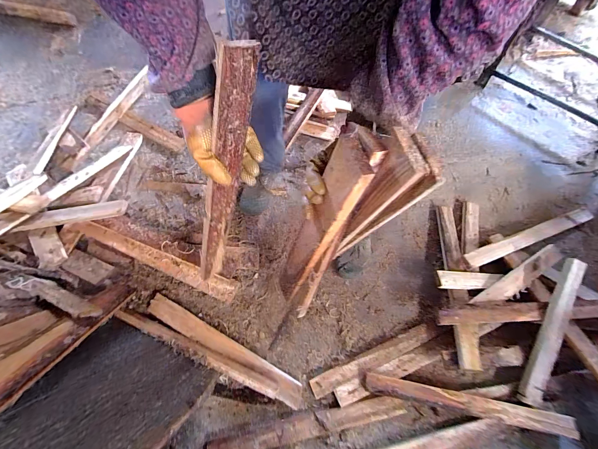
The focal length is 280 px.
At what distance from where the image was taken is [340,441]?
69.6 cm

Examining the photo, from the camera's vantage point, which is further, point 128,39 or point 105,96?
point 128,39

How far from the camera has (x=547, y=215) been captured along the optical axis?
95.3 cm

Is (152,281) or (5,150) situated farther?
(5,150)

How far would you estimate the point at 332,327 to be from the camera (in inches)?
31.36

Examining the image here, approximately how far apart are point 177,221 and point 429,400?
883 mm

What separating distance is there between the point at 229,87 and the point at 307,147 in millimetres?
733

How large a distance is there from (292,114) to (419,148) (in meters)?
0.786

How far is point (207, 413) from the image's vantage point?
0.728 meters

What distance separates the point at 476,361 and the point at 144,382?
2.523 feet

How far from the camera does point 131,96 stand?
1072 mm

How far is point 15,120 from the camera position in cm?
112.3

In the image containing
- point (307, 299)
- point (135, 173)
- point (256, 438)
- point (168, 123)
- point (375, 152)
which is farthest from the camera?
point (168, 123)

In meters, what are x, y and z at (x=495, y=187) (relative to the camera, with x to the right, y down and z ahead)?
(0.703, -0.134, 0.992)

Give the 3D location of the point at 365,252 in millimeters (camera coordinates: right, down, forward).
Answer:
(199, 83, 834)

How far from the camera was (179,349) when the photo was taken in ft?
2.325

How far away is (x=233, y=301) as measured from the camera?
2.691 feet

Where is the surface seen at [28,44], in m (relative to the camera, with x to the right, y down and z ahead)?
(-1.263, -0.840, 1.293)

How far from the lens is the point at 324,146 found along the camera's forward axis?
1.039m

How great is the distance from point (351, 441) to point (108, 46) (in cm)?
182.6

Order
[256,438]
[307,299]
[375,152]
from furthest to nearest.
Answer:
1. [256,438]
2. [307,299]
3. [375,152]

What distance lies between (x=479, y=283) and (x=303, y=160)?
67.9cm

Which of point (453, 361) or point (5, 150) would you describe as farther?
point (5, 150)
